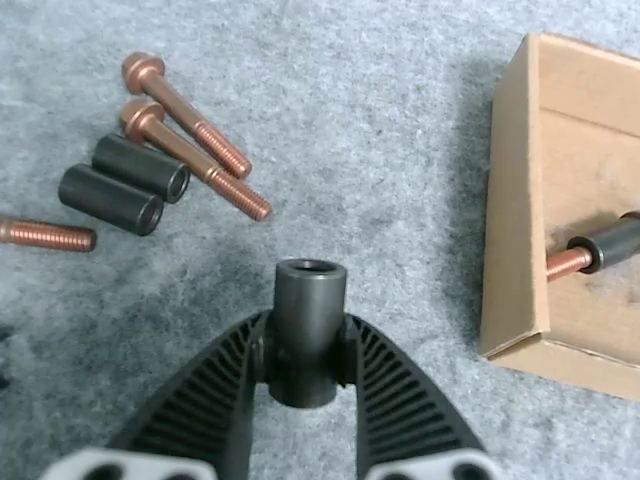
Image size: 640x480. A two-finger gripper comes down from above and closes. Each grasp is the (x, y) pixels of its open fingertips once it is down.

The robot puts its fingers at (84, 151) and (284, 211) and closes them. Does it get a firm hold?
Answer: Yes

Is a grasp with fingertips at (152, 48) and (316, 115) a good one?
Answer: No

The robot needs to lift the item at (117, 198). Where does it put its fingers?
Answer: [[92, 77], [198, 225]]

